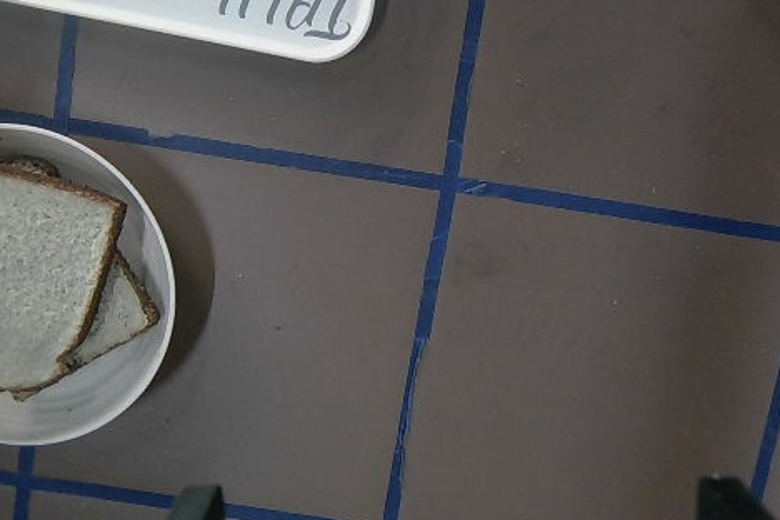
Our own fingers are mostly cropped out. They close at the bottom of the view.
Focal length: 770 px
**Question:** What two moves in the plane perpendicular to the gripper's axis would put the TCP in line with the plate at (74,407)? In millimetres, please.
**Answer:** 223 to the left, 94 down

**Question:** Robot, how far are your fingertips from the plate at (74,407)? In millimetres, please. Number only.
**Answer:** 411

